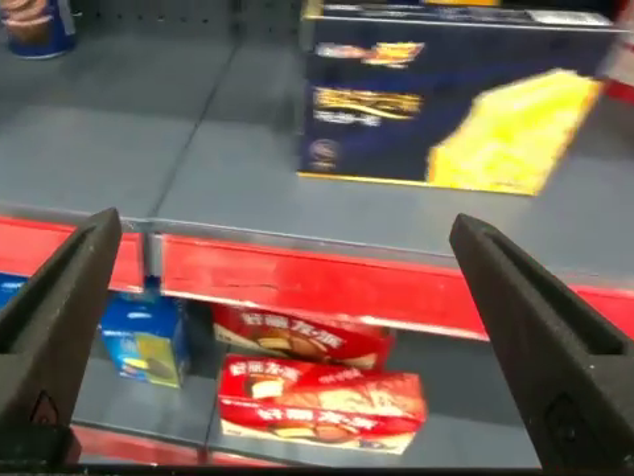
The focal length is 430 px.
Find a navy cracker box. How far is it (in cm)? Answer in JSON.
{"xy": [452, 91], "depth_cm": 23.5}
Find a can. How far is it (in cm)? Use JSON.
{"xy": [38, 25], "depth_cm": 40.4}
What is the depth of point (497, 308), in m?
0.100
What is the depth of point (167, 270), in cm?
26.1
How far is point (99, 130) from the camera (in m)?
0.333
